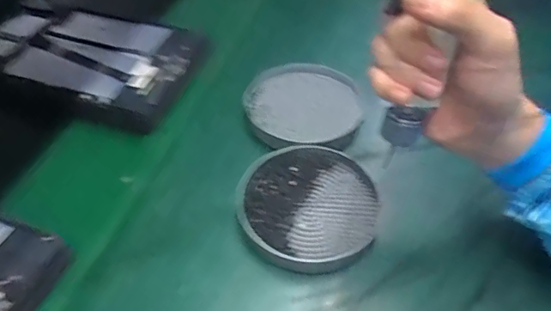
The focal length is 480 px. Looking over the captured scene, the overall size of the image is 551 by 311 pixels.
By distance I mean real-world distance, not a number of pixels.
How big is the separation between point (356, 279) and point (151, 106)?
0.831 ft

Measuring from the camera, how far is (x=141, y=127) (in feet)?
1.515

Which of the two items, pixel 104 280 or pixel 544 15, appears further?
pixel 544 15

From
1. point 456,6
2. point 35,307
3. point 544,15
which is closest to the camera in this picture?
point 456,6

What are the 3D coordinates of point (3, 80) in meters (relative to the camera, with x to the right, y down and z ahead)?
(-0.282, -0.078, 0.495)

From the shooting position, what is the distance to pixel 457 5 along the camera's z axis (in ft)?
0.813

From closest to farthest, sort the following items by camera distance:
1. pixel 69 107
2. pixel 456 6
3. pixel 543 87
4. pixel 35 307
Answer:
pixel 456 6, pixel 35 307, pixel 69 107, pixel 543 87

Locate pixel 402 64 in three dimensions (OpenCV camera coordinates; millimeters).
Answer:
(75, -54, 281)

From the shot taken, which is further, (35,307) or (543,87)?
(543,87)

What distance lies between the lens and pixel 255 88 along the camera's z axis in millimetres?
484

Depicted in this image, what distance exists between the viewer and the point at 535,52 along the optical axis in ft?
2.157

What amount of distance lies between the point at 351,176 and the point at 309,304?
0.118 m

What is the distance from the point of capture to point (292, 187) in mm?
406

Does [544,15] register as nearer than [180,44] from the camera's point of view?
No

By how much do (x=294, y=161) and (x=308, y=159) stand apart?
12mm

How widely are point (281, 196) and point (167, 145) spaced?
0.414 ft

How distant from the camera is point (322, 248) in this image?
1.211ft

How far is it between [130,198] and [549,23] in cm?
55.8

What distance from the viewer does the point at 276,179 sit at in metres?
0.410

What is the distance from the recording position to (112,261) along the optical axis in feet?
1.199

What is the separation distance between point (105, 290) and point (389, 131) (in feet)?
0.763

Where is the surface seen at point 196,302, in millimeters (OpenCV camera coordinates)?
(-57, 107, 348)

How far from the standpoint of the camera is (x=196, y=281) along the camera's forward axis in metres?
0.358
